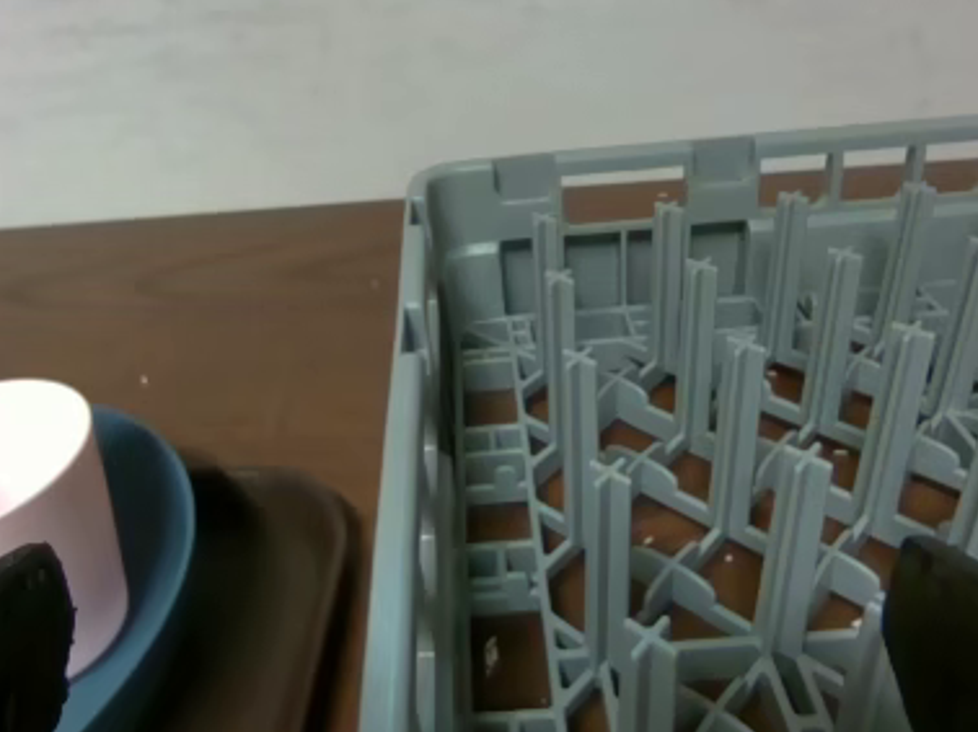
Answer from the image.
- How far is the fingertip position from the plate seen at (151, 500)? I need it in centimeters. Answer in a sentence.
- The plate is 24.8 centimetres away.
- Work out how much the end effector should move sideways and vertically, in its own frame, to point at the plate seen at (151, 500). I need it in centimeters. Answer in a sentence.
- It's 11.6 centimetres to the left and 12.4 centimetres down in the gripper's frame.
